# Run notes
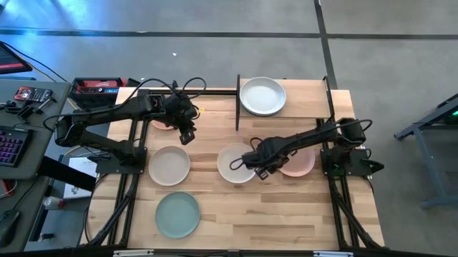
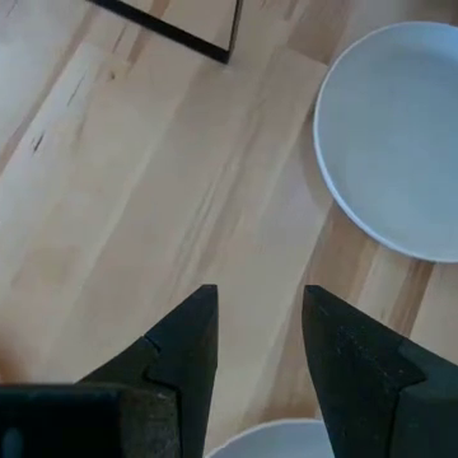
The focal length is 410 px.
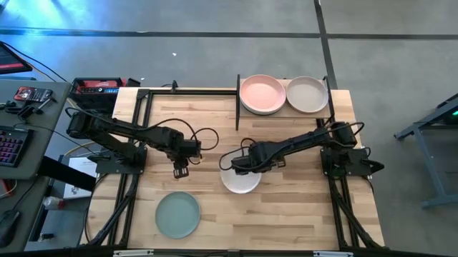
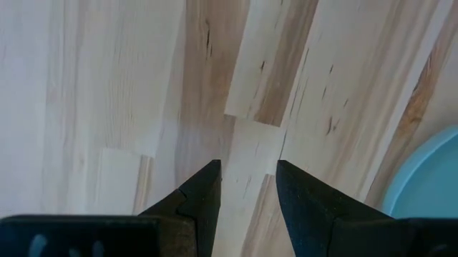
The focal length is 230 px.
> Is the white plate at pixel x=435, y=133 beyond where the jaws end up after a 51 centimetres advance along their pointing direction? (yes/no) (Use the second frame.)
no
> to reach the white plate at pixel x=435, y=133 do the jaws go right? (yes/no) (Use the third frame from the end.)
yes
